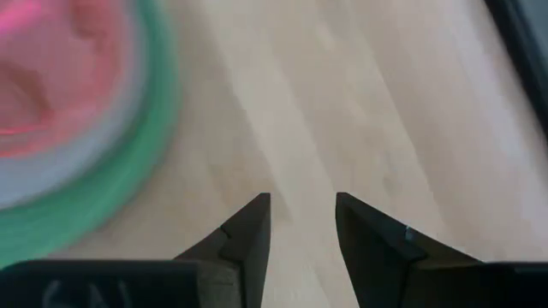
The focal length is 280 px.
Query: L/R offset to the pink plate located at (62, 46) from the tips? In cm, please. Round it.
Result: 15cm left
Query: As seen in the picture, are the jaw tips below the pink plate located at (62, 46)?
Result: yes
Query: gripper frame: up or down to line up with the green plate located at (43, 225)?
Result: down
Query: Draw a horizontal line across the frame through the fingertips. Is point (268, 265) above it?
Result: no
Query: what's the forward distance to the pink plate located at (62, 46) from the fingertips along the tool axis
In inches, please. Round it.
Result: approx. 4in
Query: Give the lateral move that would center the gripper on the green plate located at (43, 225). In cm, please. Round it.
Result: 15cm left
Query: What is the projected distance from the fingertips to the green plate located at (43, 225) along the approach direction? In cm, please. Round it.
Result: approx. 4cm
